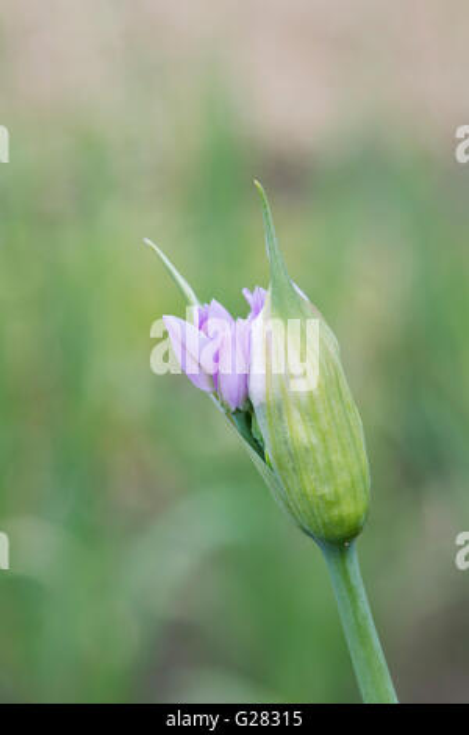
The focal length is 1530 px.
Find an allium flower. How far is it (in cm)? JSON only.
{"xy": [293, 429], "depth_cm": 17.0}
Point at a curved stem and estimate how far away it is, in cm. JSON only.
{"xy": [358, 624], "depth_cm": 16.8}
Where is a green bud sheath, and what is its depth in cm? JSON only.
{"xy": [307, 413], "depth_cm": 17.1}
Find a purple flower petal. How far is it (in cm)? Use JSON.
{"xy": [191, 351], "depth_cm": 17.2}
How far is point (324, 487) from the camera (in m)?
0.171
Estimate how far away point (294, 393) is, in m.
0.170
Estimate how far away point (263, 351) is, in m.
0.169
